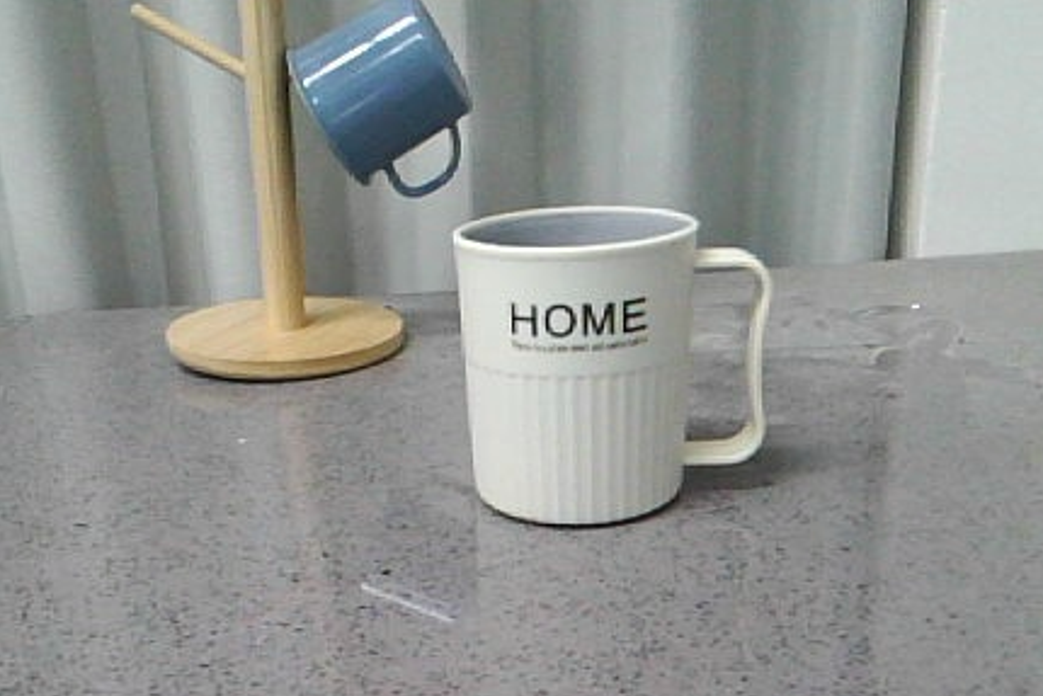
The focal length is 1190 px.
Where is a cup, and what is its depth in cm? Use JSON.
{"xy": [576, 369], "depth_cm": 38.7}
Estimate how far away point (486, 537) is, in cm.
41.2
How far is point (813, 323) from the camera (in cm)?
64.9
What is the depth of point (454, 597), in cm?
37.0
